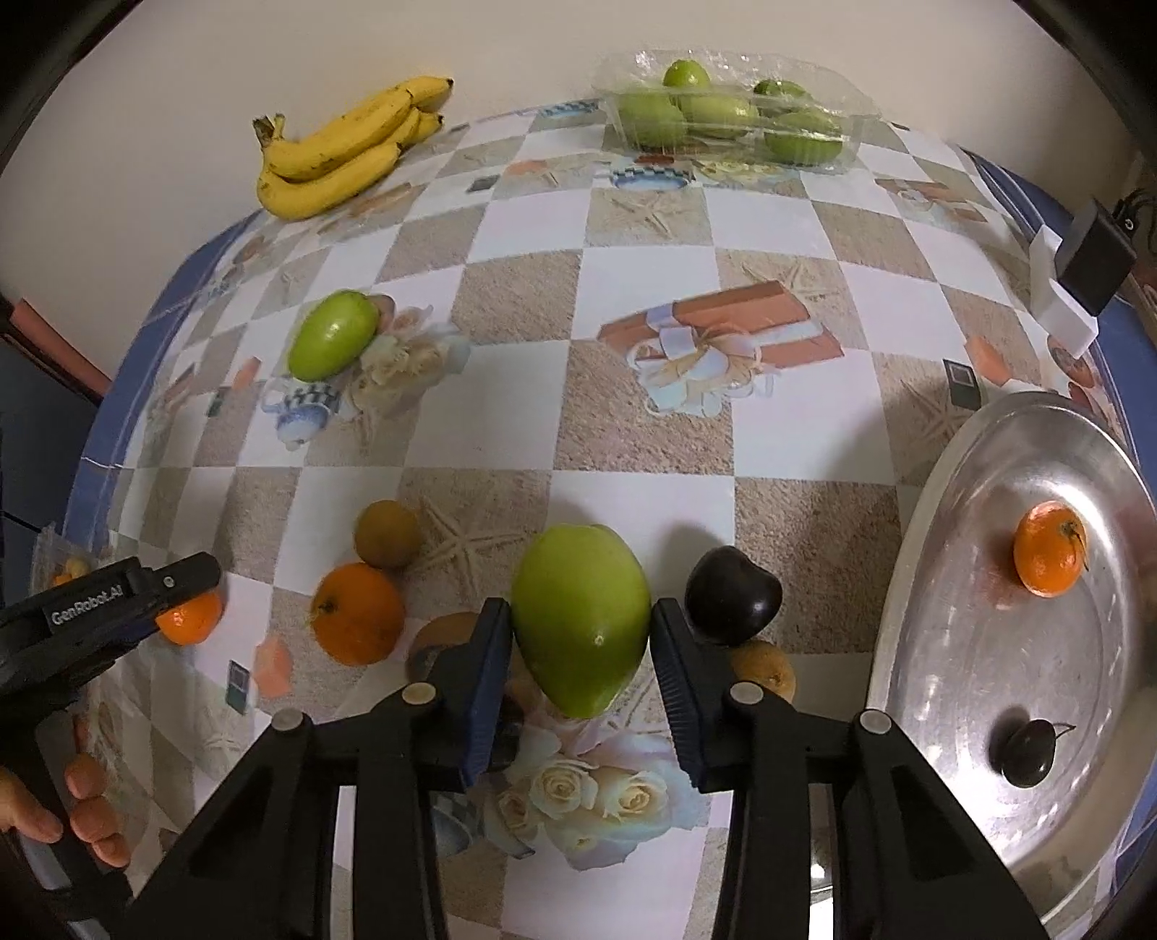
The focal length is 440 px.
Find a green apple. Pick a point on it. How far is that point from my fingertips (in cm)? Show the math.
Where the fingertips would meet: pixel (580, 619), depth: about 12.9 cm
Green apple: pixel (580, 595), depth: about 10.6 cm
Ahead = object depth - fingertip depth = 10.6 - 12.9 = -2.3 cm
Right of the fingertips: about 0.0 cm
Down from the fingertips: about -1.3 cm
Straight-line distance = sqrt(ahead^2 + right^2 + down^2) = sqrt((-2.3)^2 + 0.0^2 + (-1.3)^2) = 2.6 cm
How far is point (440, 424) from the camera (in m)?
0.183
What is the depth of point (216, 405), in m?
0.235
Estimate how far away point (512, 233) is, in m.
0.220
